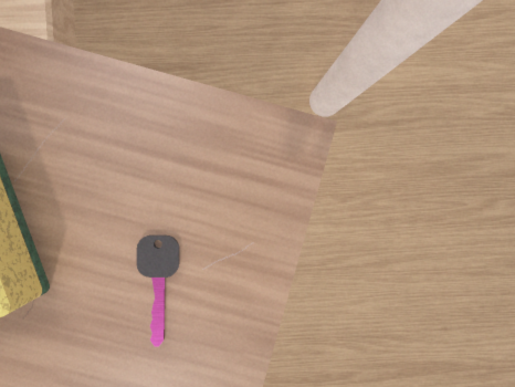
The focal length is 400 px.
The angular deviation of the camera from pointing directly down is 3 degrees.
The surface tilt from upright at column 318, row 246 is 90 degrees.
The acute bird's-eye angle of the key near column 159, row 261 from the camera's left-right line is 89 degrees.
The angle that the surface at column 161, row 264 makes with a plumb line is 90 degrees.
